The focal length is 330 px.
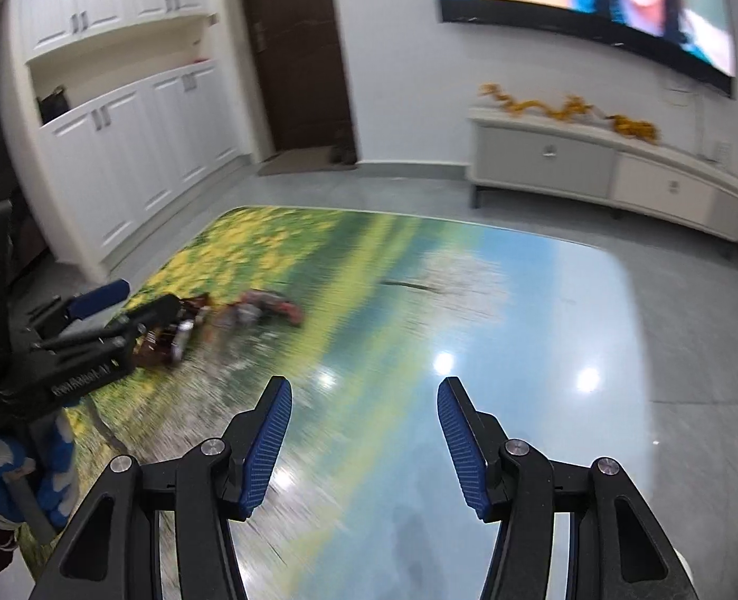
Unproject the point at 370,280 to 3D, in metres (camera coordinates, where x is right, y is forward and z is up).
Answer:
(0.001, 0.318, 0.019)

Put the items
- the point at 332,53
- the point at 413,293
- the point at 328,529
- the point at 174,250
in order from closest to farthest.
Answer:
the point at 328,529 < the point at 413,293 < the point at 174,250 < the point at 332,53

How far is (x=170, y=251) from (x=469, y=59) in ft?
5.65

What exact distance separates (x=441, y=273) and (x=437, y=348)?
91mm

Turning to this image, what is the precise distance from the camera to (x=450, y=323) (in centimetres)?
26.4

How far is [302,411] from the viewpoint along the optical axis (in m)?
0.22

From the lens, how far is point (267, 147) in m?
2.35

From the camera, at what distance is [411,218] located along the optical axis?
394mm

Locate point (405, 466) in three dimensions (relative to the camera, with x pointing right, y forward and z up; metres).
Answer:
(0.023, 0.183, -0.103)

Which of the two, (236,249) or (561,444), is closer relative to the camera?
(561,444)

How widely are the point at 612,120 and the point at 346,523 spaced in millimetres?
1625

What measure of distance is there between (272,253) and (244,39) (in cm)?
246.5

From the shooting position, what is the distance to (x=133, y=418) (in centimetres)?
22.2

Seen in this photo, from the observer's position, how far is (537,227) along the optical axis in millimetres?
1168

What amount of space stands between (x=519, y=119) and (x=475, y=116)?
184 millimetres

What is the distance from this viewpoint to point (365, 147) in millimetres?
1604

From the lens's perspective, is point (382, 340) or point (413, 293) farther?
point (413, 293)

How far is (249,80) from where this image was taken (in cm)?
194.1

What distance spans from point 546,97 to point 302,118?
5.793 feet

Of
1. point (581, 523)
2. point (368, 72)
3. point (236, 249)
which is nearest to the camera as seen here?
point (581, 523)

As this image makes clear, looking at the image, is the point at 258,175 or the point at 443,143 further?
the point at 258,175

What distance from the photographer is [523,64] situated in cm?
102.2

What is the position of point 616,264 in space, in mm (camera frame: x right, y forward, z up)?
(277, 287, 40)
